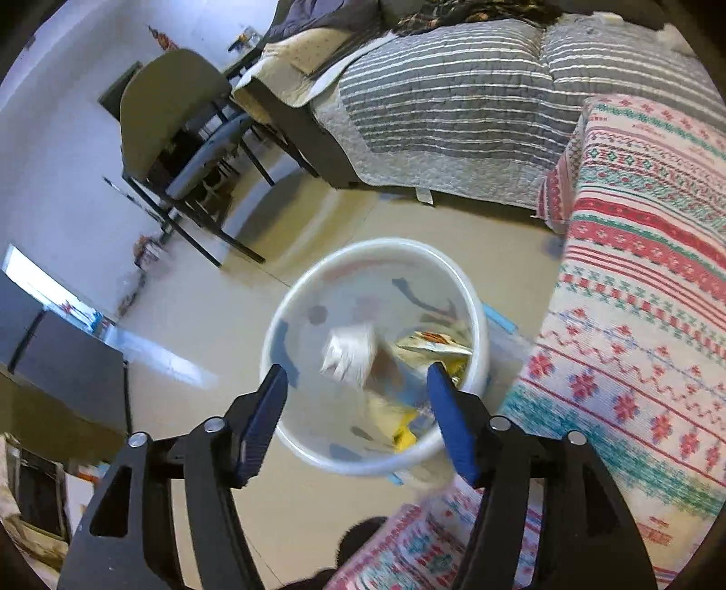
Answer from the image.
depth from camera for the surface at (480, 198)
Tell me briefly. In camera coordinates, the surface at (480, 198) has a depth of 0.503 m.
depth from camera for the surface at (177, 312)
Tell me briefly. In camera coordinates, the surface at (177, 312) has a depth of 1.275 m.
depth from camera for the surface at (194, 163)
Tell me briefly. In camera coordinates, the surface at (194, 163) has a depth of 0.782 m.
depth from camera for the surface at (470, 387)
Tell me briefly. In camera coordinates, the surface at (470, 387) has a depth of 0.146 m.
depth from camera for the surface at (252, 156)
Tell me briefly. In camera coordinates, the surface at (252, 156) has a depth of 1.174 m.
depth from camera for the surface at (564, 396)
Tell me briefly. In camera coordinates, the surface at (564, 396) has a depth of 0.104 m.
